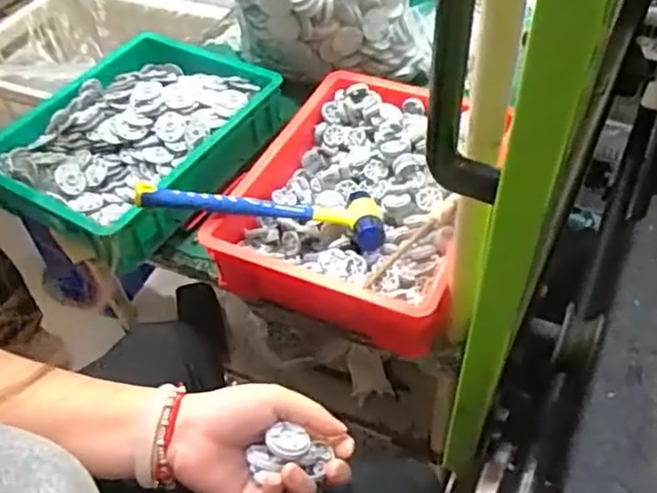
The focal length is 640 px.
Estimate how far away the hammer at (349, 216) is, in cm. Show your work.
Opposite edges: (137, 205), (382, 217)
Actual span across the line of sight ~ 27.2 cm
Span in pixels = sqrt((382 - 137)**2 + (217 - 205)**2) = 245 px
Depth = focal length * actual span / span in pixels = 640 * 27.2 / 245 = 71.1 cm
